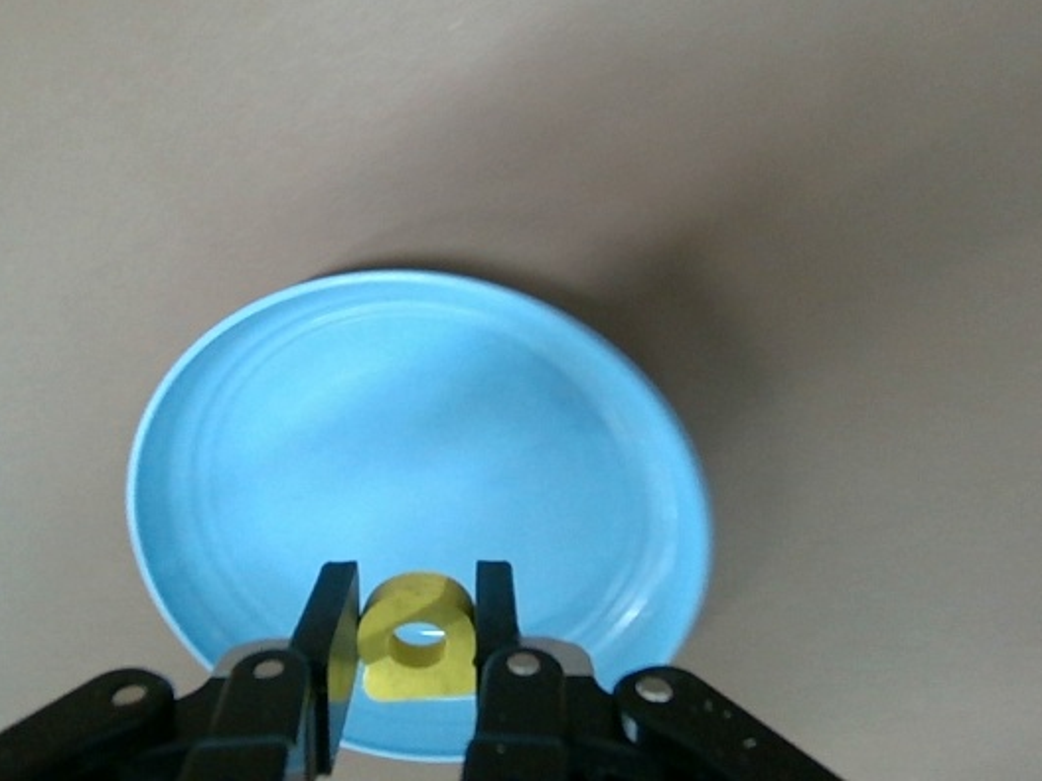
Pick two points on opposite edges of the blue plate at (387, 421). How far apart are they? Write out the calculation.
Physical size: about 18.6 cm
Opposite edges: (134, 459), (701, 487)
Size in pixels = sqrt((701 - 134)^2 + (487 - 459)^2) = 568 px
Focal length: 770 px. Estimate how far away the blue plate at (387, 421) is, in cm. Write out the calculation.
Distance = focal length * physical size / size in pixels = 770 * 18.6 / 568 = 25.2 cm
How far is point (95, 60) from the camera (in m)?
0.24
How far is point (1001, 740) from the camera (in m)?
0.29
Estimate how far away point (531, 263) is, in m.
0.24
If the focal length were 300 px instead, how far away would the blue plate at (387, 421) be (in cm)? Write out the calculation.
Distance = focal length * physical size / size in pixels = 300 * 18.6 / 568 = 9.8 cm
